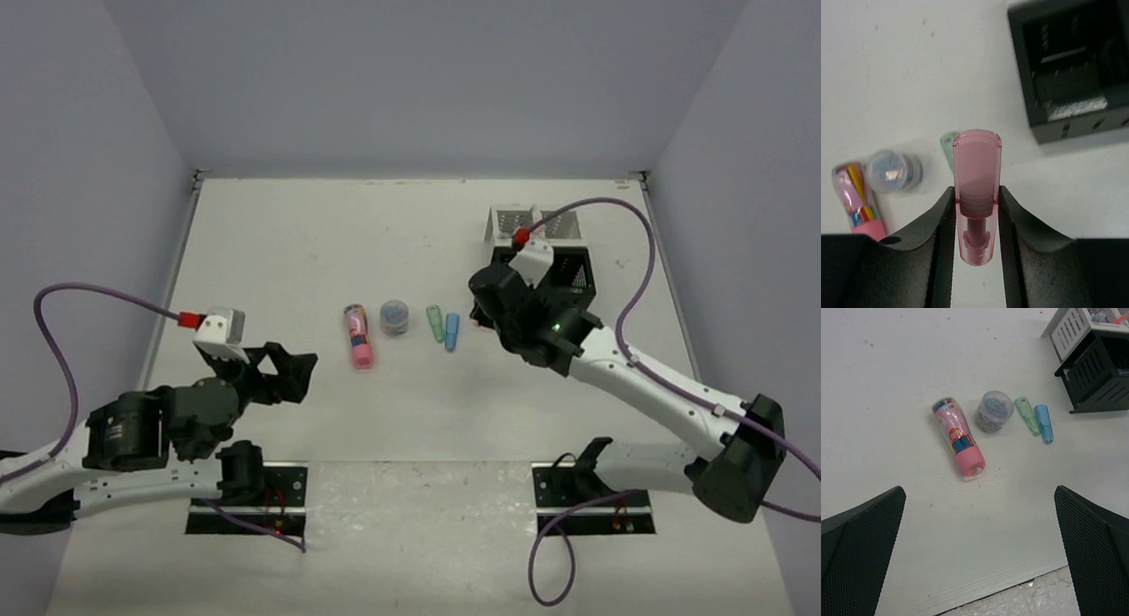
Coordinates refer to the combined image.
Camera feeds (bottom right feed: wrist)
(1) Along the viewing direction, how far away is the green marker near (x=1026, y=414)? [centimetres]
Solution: Depth: 49.8 centimeters.
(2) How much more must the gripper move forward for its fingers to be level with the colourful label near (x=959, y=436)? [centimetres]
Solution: Roughly 21.8 centimeters ahead of the tips.
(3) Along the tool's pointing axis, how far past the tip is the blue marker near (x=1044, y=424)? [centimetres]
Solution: Roughly 31.2 centimeters ahead of the tips.
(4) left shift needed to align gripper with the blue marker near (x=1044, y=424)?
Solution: no
